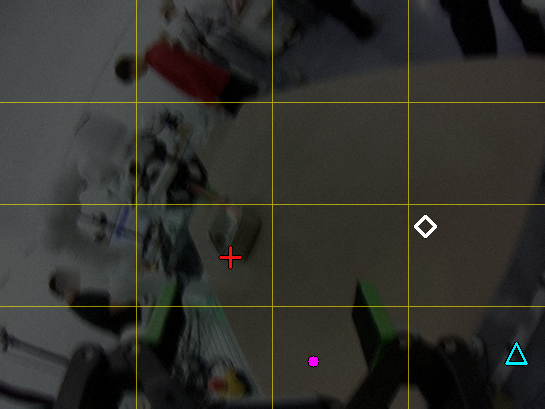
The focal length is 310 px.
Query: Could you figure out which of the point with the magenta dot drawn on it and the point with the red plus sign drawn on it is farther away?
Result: the point with the red plus sign drawn on it
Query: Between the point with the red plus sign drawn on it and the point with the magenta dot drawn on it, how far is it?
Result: ~33.7 cm
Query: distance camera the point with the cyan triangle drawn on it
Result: ~70.9 cm
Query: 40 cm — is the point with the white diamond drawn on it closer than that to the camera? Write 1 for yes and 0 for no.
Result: 1
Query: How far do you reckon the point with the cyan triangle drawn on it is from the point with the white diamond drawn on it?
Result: ~85.9 cm
